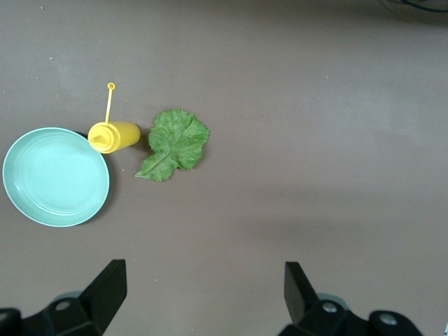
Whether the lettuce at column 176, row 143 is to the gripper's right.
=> No.
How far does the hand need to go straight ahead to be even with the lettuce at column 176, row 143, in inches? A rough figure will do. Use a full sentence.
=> The approach depth from the fingertips to the lettuce at column 176, row 143 is about 15 in.
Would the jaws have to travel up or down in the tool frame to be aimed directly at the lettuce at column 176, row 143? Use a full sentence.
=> To aim directly at the lettuce at column 176, row 143, the end effector must shift, in its own frame, up.
